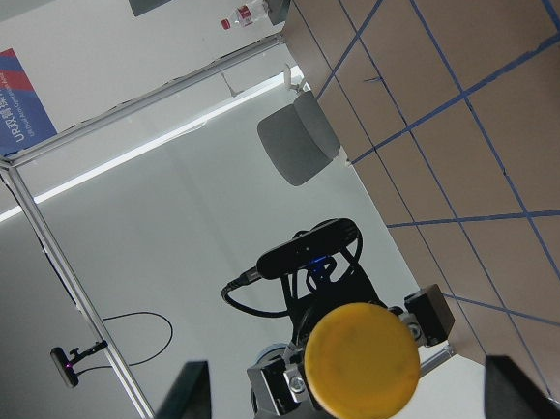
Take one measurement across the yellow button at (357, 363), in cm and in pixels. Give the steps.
Actual size ~ 4.3 cm
Endpoints: (305, 363), (419, 363)
Apparent size = 419 - 305 = 114 px
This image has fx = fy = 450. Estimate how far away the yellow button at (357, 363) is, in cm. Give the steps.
Distance from the camera = focal length * actual size / apparent size = 450 * 4.3 / 114 = 17.0 cm
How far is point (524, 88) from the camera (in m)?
0.647
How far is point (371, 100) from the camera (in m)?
1.114
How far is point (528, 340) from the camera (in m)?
1.013
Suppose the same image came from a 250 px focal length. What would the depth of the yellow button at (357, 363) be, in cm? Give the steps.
Distance from the camera = focal length * actual size / apparent size = 250 * 4.3 / 114 = 9.4 cm
